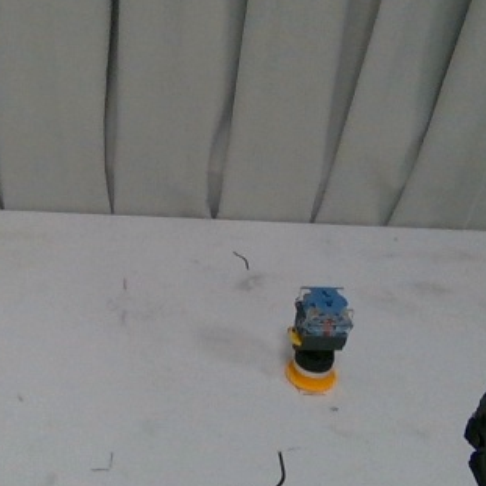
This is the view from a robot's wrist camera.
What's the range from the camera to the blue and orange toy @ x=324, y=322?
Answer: That's 44.0 cm.
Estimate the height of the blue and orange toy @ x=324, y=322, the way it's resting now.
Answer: I'd say 7.7 cm.
